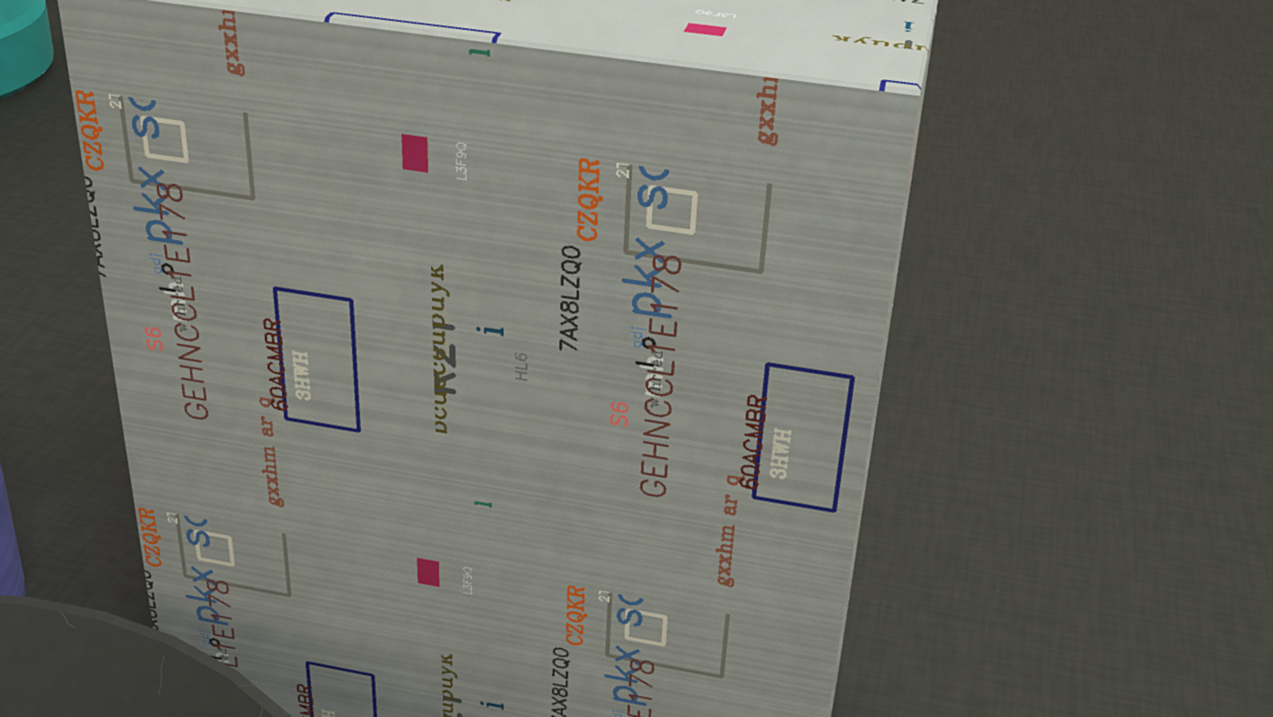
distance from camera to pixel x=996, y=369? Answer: Pixel x=996, y=369 sits about 59.5 centimeters away.
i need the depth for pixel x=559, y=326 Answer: That's 33.4 centimeters.
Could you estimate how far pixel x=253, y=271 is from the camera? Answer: 34.4 centimeters or so.
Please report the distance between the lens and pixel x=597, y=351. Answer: Depth: 33.5 centimeters.
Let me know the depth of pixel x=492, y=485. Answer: Looks like 35.9 centimeters.
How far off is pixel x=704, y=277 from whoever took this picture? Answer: 32.0 centimeters.
